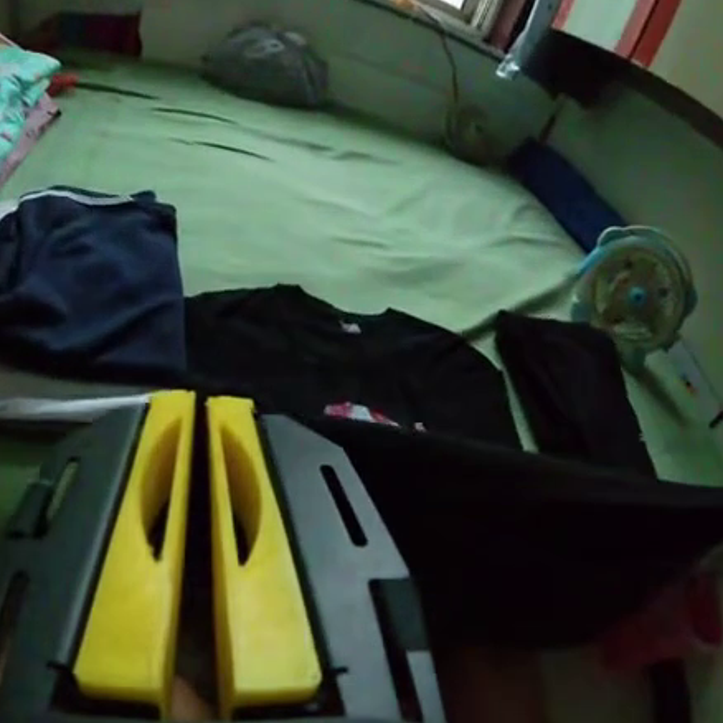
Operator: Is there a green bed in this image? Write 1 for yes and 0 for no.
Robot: 1
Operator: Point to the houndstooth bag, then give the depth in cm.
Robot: not in frame
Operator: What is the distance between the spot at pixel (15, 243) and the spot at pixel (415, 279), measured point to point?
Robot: ~84 cm
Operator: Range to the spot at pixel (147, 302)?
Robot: ~61 cm
